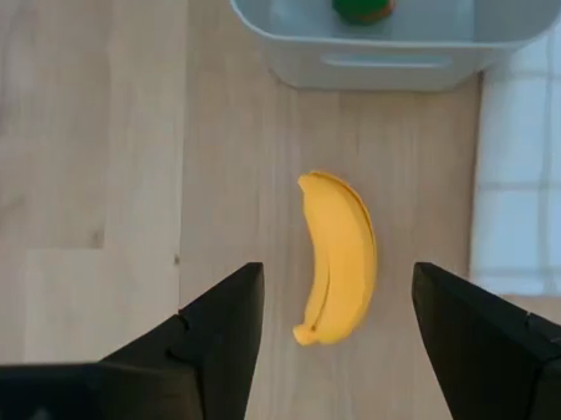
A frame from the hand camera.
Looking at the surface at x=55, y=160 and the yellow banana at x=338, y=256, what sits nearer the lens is the yellow banana at x=338, y=256.
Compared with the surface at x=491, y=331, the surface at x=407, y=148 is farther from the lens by 17 centimetres.
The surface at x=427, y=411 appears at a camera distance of 23 centimetres.
